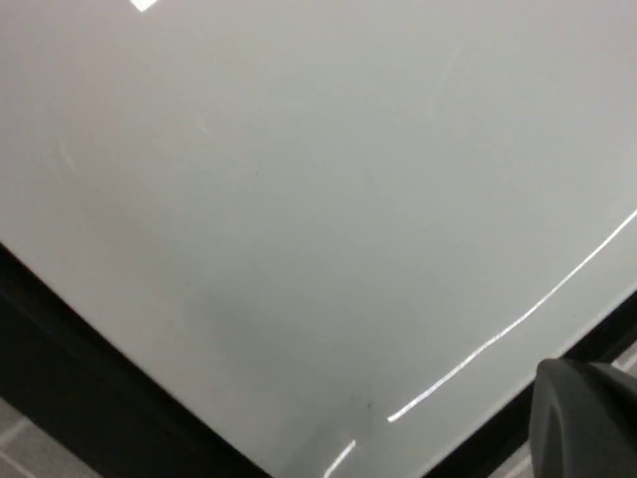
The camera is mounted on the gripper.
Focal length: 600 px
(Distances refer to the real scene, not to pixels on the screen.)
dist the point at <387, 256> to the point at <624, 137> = 9.9 cm.
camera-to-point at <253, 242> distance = 20.1 cm.
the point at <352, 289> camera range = 20.9 cm.
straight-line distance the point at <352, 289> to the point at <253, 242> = 3.8 cm.
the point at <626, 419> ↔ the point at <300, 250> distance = 13.0 cm.
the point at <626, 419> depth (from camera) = 8.8 cm.
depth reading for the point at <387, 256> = 21.0 cm.
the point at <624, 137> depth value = 21.7 cm.
